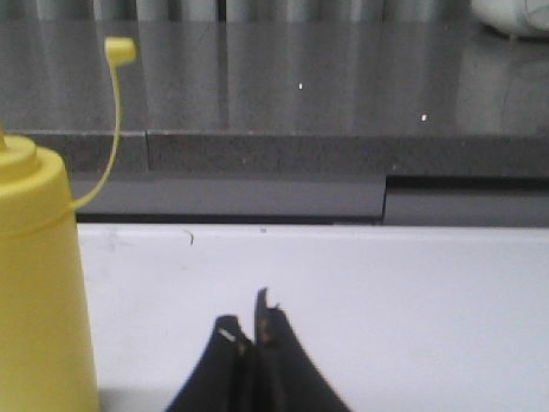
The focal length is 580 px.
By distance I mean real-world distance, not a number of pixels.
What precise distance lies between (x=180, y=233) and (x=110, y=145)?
10.7 cm

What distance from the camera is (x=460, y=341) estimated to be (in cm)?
42.8

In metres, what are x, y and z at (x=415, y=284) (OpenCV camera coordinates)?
(0.117, 0.065, 0.494)

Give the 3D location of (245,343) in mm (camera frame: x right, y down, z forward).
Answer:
(-5, 23, 98)

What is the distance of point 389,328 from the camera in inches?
17.29

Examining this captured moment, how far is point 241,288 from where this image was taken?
485 millimetres

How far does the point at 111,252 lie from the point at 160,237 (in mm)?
49

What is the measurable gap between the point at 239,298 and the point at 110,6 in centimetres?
85.7

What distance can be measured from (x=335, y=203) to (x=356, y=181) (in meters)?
0.030

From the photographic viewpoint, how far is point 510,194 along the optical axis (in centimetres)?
56.6

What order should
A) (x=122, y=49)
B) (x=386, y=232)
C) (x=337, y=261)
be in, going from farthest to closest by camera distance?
(x=386, y=232)
(x=337, y=261)
(x=122, y=49)

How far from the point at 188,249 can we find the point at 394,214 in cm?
20.3

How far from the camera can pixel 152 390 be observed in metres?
0.377

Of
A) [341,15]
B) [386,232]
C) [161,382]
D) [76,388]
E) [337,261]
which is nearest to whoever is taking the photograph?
[76,388]

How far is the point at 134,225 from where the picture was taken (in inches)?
22.70

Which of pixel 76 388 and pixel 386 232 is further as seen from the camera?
pixel 386 232

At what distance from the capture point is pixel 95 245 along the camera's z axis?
541 millimetres

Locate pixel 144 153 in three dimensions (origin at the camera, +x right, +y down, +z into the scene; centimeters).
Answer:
(-12.1, -4.9, 53.7)

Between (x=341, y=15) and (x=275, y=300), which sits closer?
(x=275, y=300)

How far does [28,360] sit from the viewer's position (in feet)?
0.941

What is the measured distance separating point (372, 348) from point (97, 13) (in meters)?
0.947

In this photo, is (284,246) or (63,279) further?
(284,246)

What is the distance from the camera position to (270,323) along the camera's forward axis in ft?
0.354
